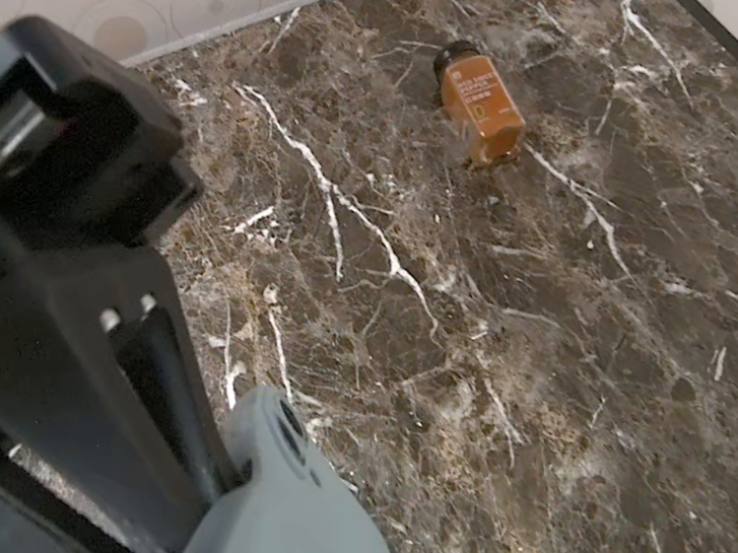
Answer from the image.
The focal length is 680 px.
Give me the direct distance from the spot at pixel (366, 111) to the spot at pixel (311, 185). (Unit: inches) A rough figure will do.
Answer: 4in
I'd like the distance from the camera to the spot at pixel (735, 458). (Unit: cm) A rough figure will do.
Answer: 48cm
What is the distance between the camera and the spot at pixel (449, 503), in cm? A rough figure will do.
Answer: 47cm
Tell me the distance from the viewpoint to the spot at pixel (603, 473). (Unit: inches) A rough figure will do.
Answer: 19in
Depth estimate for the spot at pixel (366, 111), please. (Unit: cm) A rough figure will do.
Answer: 63cm
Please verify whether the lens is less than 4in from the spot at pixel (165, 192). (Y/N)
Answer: N
